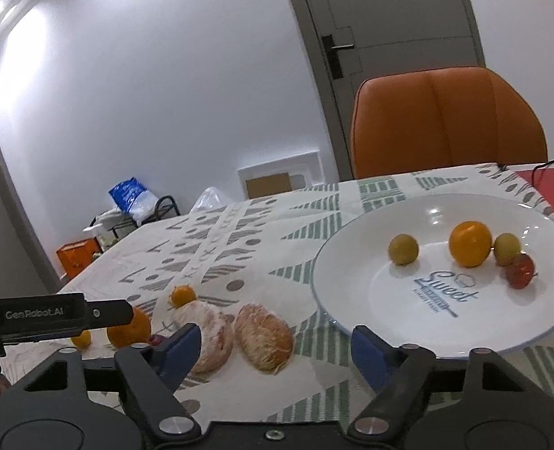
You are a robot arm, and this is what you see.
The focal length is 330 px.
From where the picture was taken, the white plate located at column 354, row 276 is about 10 inches away.
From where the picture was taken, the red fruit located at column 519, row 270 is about 8 inches away.
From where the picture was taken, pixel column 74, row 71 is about 69 inches away.
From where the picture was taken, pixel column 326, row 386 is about 7 inches away.
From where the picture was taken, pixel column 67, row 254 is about 89 inches away.
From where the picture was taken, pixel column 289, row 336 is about 9 inches away.
